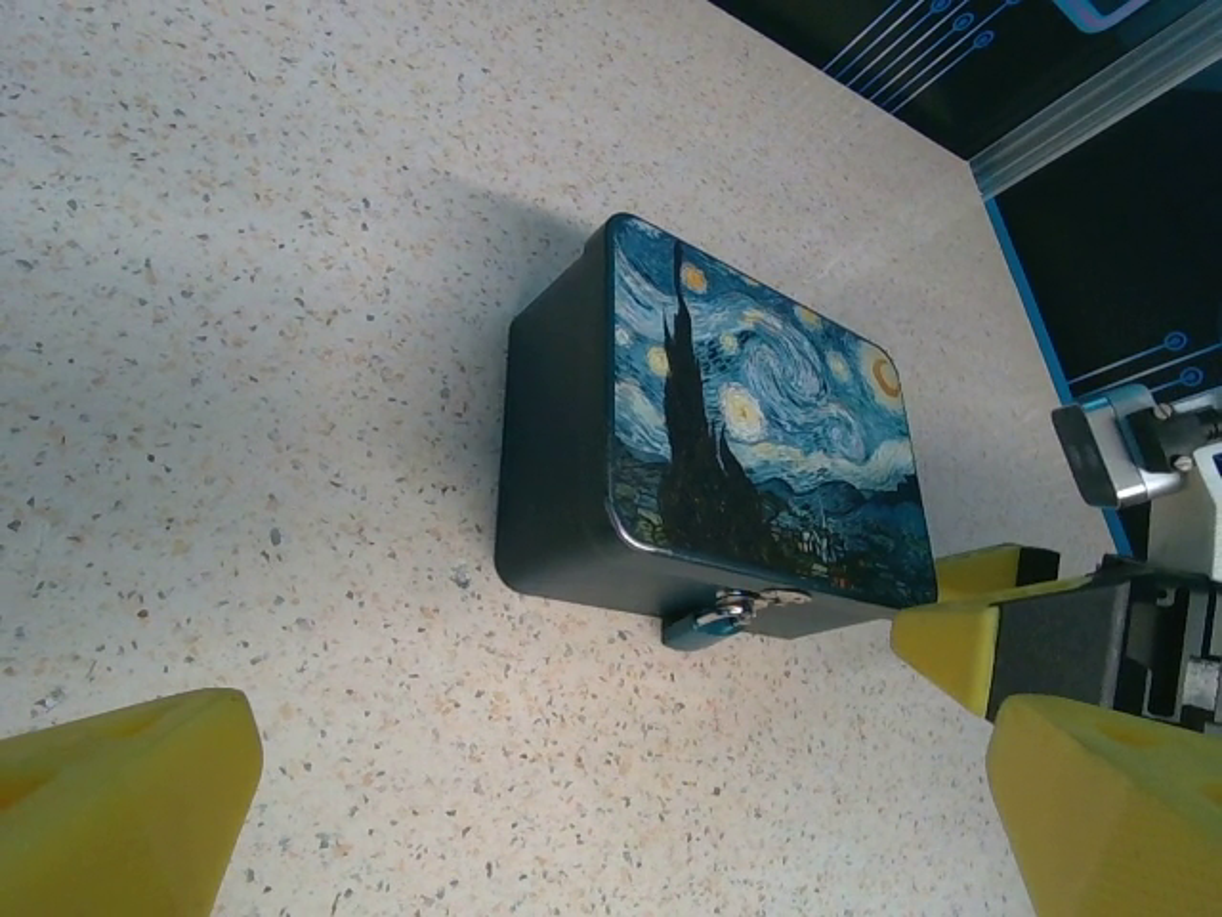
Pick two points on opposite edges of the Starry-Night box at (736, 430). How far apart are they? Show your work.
Physical span ≈ 18.1 cm
Endpoints: (507, 393), (912, 460)
Apparent span = √((912 - 507)² + (460 - 393)²) = 411 px
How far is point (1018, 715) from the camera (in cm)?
8.8
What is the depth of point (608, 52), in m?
0.440
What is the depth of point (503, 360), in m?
0.311
